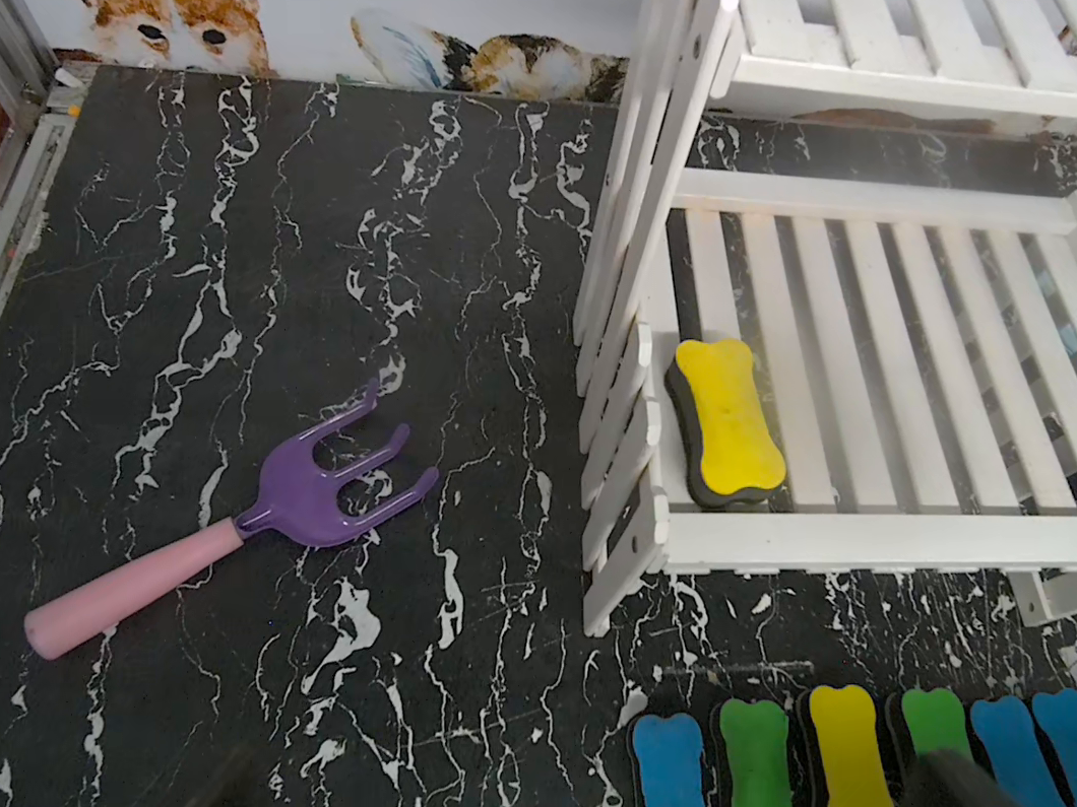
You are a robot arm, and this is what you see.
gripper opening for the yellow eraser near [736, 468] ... 36 mm.
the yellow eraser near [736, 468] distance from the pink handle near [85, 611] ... 329 mm.
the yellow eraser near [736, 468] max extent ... 70 mm.
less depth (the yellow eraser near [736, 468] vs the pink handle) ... The yellow eraser.
